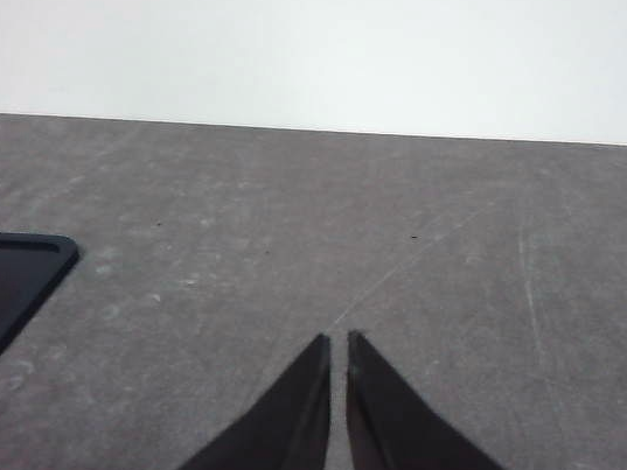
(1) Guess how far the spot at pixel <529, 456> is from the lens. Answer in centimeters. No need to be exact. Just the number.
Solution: 27
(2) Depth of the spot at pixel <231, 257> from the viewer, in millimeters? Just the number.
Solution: 431
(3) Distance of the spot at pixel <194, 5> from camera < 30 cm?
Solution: No.
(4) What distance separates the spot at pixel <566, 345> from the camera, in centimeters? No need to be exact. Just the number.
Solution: 35
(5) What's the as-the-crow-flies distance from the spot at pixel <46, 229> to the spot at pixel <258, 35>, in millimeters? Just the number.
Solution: 358
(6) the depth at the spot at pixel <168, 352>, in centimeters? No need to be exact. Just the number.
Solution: 33
